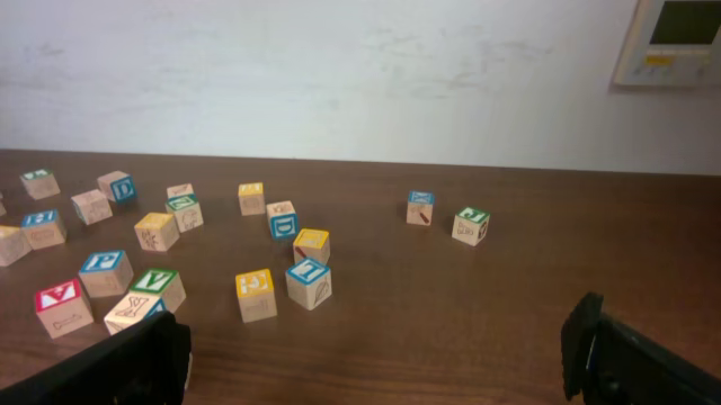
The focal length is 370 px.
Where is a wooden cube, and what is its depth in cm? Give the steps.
Location: (63, 311)
Opposite edges: (55, 287), (72, 331)
Size in pixels = √((72 - 55)² + (331 - 287)²) = 47 px
Actual size ≈ 4.0 cm
Depth = focal length · actual size / size in pixels = 370 · 4.0 / 47 = 31.5 cm
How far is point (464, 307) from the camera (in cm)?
34.0
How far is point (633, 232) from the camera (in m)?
0.451
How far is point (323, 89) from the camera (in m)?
0.587
